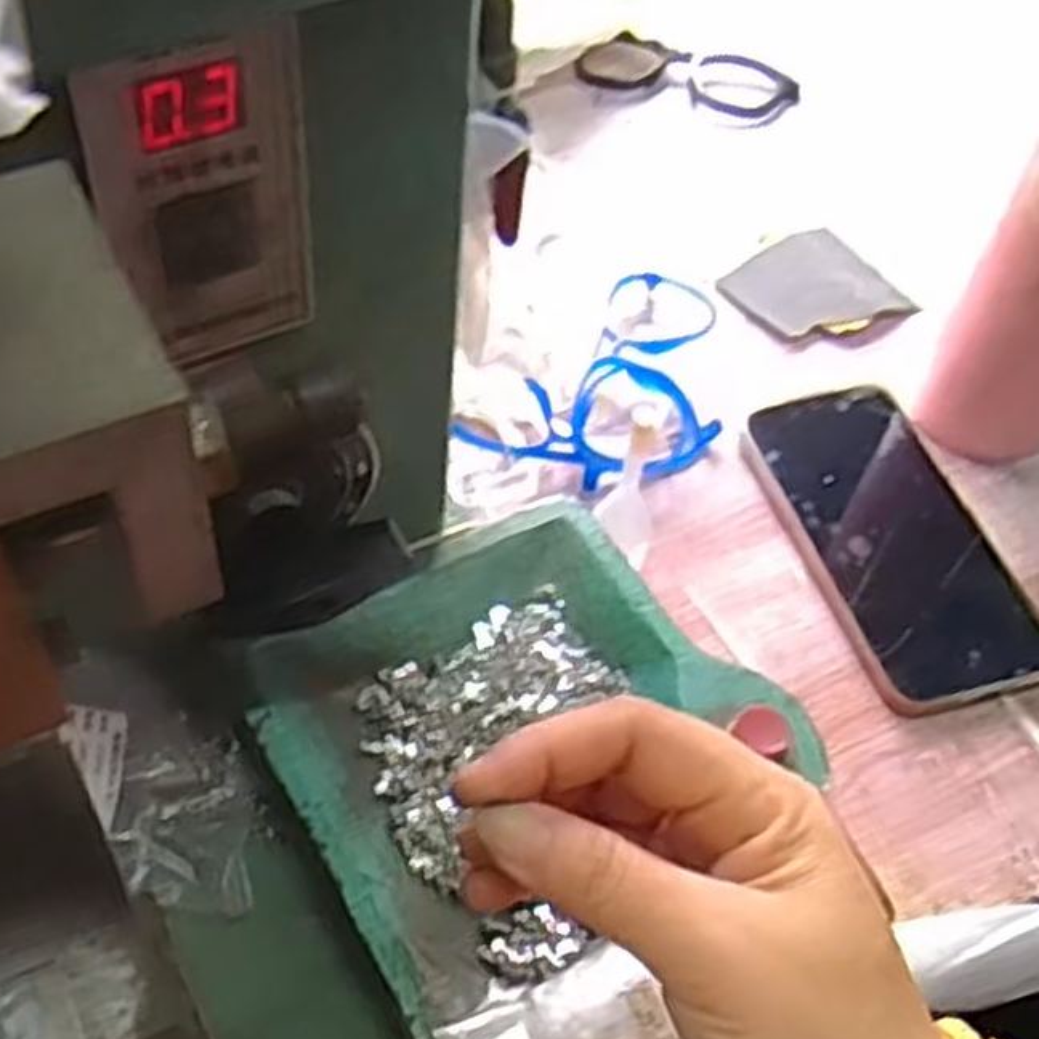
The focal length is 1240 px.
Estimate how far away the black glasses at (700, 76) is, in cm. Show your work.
Opposite edges: (582, 52), (798, 102)
Physical size ≈ 13.0 cm
Apparent size = √((798 - 582)² + (102 - 52)²) = 222 px
Depth = focal length · physical size / apparent size = 1240 · 13.0 / 222 = 72.6 cm
